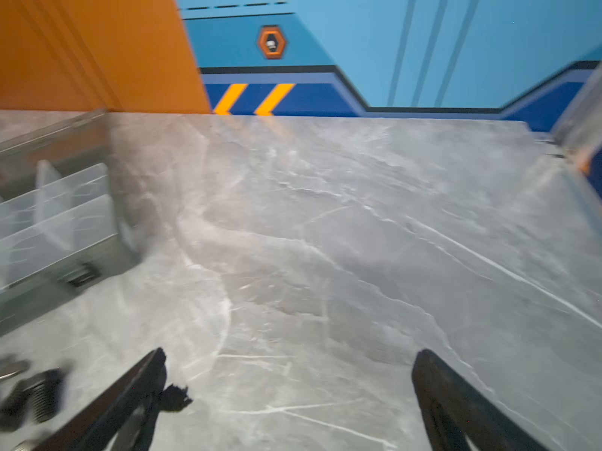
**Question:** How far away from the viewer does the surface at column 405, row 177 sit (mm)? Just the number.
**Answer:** 348

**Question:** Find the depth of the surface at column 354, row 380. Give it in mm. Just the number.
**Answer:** 218

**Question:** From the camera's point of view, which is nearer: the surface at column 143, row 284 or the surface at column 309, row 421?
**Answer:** surface at column 309, row 421

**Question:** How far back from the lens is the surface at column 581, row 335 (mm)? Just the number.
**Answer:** 231

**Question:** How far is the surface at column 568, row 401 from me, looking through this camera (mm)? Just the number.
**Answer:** 205

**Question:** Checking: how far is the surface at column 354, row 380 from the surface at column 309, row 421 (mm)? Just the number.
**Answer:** 47

